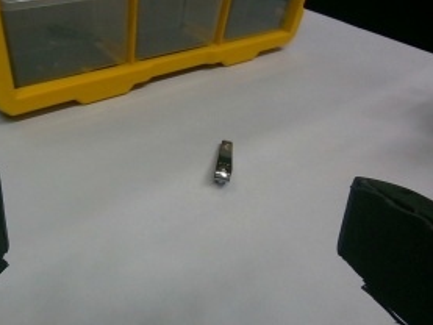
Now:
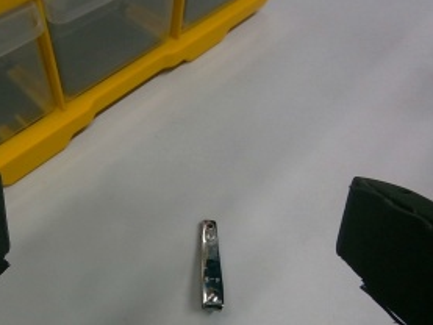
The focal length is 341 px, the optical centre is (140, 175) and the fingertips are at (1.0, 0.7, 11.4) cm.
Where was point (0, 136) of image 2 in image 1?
[86, 67]
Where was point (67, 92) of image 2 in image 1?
[137, 54]
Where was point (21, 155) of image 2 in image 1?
[99, 80]
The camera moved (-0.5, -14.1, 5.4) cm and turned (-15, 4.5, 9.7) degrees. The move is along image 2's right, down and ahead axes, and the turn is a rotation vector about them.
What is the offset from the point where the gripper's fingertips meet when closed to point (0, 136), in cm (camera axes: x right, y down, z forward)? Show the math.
In image 1: (86, 67)
Lens distortion: small
With the camera's turn undone = (86, 67) rotated by (15, -4.5, -9.7) degrees = (21, -30)
Shift in y = -30 - 136 = -166 px
Pixels from centre = -30 - 175 = -205 px
Depth = (focal length × move down - pixels from centre × move ahead) / shift = (341 × (-14.1) - (-205) × 5.4) / (-166) = (-4808.1 - (-1107)) / (-166) = -3701.1 / (-166) = 22.3 cm
Right of the camera = (x - centre x) × depth / focal length = (0 - 140) × 22.3 / 341 = -9.2 cm
Down from the camera = (y - centre y) × depth / focal length = (136 - 175) × 22.3 / 341 = -2.6 cm
From the fingertips = (right, down, depth) - fingertips = (-9.2, -2.6, 22.3) - (1.0, 0.7, 11.4) = (-10.2, -3.3, 10.9) cm
Between the fingers? no
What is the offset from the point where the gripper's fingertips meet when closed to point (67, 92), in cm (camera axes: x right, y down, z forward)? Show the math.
In image 1: (137, 54)
Lens distortion: small
With the camera's turn undone = (137, 54) rotated by (15, -4.5, -9.7) degrees = (76, -55)
Shift in y = -55 - 92 = -147 px
Pixels from centre = -55 - 175 = -230 px
Depth = (focal length × move down - pixels from centre × move ahead) / shift = (341 × (-14.1) - (-230) × 5.4) / (-147) = (-4808.1 - (-1242)) / (-147) = -3566.1 / (-147) = 24.3 cm
Right of the camera = (x - centre x) × depth / focal length = (67 - 140) × 24.3 / 341 = -5.2 cm
Down from the camera = (y - centre y) × depth / focal length = (92 - 175) × 24.3 / 341 = -5.9 cm
From the fingertips = (right, down, depth) - fingertips = (-5.2, -5.9, 24.3) - (1.0, 0.7, 11.4) = (-6.2, -6.6, 12.9) cm
Between the fingers? no
